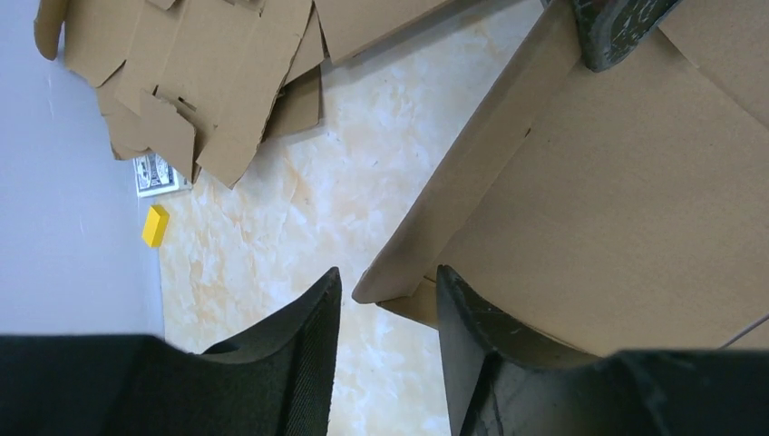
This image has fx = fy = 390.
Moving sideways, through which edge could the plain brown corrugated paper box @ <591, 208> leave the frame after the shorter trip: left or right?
Right.

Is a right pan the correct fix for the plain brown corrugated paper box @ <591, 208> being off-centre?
Yes.

